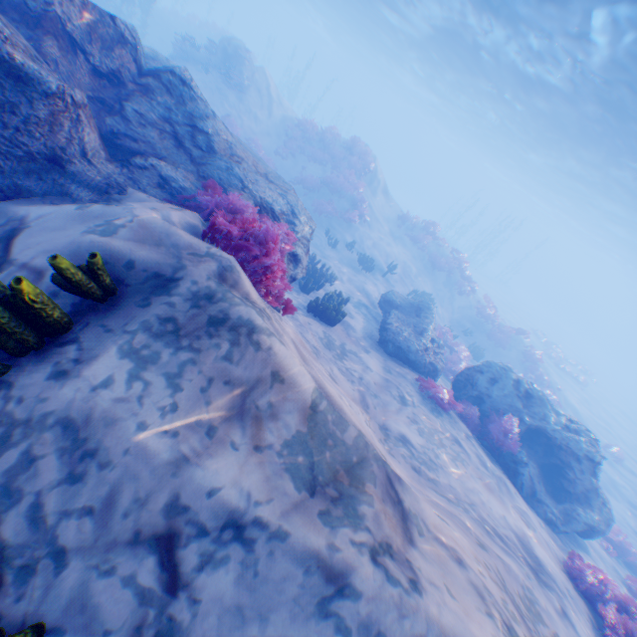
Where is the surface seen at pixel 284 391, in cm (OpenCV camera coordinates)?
(-36, 77, 336)

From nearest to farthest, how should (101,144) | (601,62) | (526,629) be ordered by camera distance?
(526,629) < (101,144) < (601,62)

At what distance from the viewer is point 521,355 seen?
21312 mm

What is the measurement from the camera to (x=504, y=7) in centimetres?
1484

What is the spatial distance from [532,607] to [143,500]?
5.24 metres

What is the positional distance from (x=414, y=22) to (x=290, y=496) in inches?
1272

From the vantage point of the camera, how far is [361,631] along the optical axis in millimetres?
2275

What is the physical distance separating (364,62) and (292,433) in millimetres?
65916

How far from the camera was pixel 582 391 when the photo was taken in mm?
27312

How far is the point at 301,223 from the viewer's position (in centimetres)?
832

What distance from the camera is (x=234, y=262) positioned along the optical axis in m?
3.95

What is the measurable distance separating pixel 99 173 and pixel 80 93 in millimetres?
1251

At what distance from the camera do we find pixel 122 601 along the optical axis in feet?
7.52

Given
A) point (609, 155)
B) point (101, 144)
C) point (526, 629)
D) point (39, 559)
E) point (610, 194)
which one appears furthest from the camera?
point (610, 194)

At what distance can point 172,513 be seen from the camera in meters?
2.55

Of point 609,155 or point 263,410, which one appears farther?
point 609,155

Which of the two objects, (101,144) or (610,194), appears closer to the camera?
(101,144)

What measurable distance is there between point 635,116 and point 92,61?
22.0m

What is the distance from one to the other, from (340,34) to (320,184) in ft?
134

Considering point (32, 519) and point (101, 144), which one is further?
point (101, 144)

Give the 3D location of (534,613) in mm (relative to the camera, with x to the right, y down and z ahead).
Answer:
(2865, 3905, 4215)

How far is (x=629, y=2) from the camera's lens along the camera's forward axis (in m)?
10.2

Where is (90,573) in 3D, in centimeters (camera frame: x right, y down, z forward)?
(-169, 189, 236)
